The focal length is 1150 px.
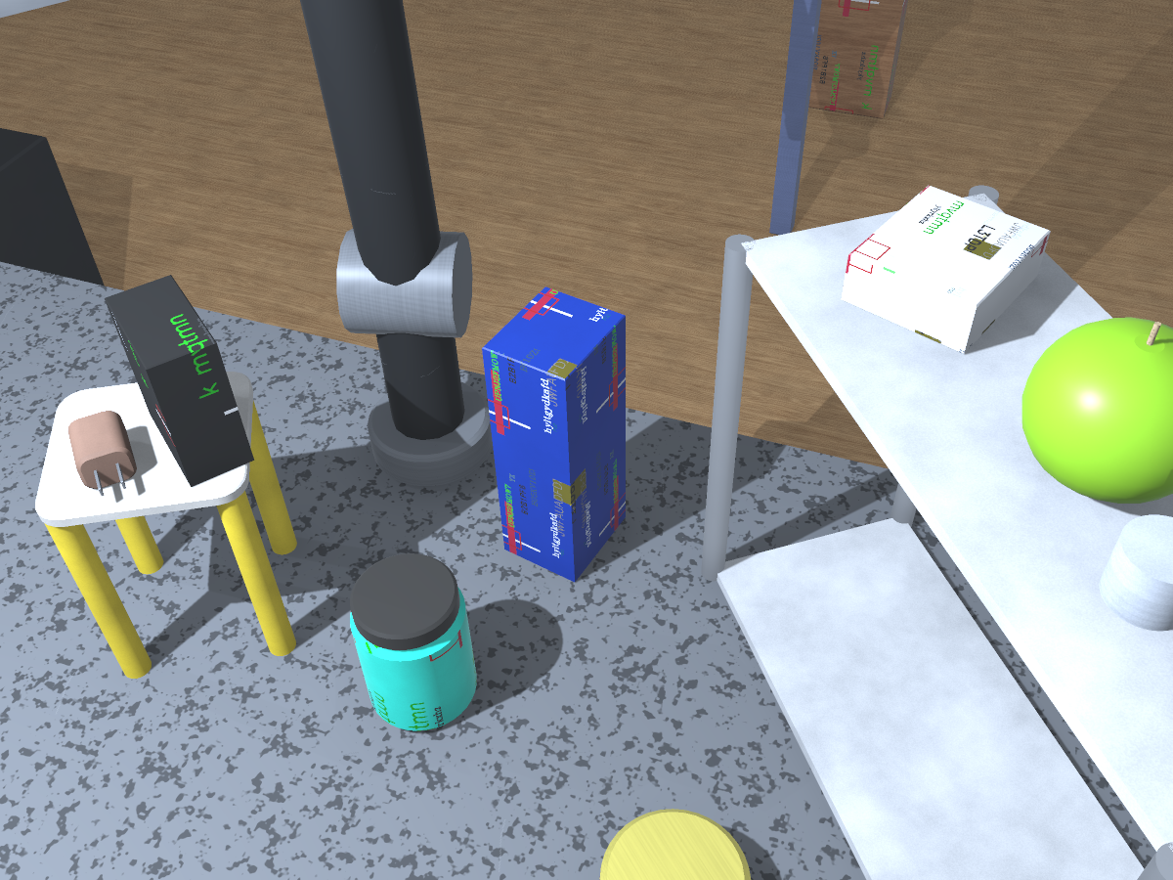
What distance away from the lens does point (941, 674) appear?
76.8cm

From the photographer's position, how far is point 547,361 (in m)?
0.715

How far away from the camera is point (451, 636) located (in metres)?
0.705

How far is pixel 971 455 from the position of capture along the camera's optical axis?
0.520 metres

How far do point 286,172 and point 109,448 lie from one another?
195.8 centimetres

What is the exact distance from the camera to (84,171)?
8.292 feet

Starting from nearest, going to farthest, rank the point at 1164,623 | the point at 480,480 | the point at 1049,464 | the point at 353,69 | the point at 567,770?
1. the point at 1164,623
2. the point at 1049,464
3. the point at 353,69
4. the point at 567,770
5. the point at 480,480

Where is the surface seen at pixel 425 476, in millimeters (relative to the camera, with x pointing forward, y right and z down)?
(900, -126, 29)

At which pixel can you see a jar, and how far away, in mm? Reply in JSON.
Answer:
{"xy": [413, 641], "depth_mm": 687}

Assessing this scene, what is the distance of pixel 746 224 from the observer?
232.4cm

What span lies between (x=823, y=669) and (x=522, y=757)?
20.9 centimetres

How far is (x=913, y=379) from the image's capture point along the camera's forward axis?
55.8 centimetres

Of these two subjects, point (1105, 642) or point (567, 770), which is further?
point (567, 770)

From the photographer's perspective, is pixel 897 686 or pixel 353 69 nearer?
pixel 353 69

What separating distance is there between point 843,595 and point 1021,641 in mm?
369

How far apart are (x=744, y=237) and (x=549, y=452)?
0.199m

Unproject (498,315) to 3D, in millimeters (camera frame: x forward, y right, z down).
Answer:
(2132, -164, -231)

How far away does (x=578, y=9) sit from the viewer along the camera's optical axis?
3055 millimetres
